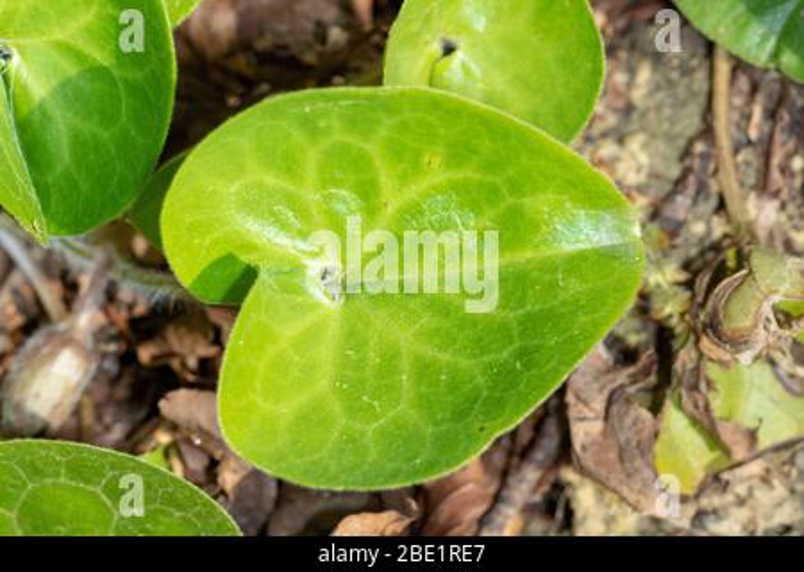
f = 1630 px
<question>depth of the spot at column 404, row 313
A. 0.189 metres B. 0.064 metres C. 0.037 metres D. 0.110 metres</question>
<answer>A</answer>
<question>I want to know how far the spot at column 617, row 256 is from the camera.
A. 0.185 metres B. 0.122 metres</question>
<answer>A</answer>
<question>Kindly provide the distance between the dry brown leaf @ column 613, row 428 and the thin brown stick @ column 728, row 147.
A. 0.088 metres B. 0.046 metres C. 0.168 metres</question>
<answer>B</answer>
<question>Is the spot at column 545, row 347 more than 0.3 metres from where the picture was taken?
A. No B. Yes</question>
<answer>A</answer>
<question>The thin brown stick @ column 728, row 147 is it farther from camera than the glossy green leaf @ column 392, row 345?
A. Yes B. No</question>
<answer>A</answer>
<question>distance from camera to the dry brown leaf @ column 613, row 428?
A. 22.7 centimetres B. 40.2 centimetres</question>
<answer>A</answer>
